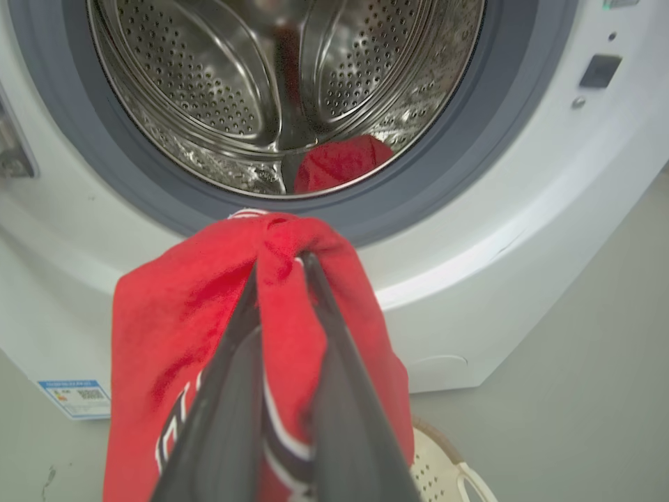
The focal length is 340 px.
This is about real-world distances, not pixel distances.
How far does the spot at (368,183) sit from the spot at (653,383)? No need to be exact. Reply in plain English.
The estimated distance from the spot at (368,183) to the spot at (653,383) is 65 cm.

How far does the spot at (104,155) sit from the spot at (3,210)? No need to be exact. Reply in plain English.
The estimated distance from the spot at (104,155) to the spot at (3,210) is 9 cm.

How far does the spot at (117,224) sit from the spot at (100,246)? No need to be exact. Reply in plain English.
The estimated distance from the spot at (117,224) to the spot at (100,246) is 3 cm.

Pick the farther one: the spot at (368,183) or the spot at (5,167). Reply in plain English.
For the spot at (368,183) versus the spot at (5,167), the deeper object is the spot at (368,183).

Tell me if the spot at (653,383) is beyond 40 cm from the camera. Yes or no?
yes

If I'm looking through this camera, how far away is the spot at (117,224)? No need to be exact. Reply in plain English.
The spot at (117,224) appears at a camera distance of 26 cm.

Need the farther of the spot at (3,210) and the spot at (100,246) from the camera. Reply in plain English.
In terms of distance to the camera, between the spot at (3,210) and the spot at (100,246) the larger belongs to the spot at (100,246).

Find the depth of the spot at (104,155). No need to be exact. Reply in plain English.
In camera coordinates, the spot at (104,155) has a depth of 22 cm.

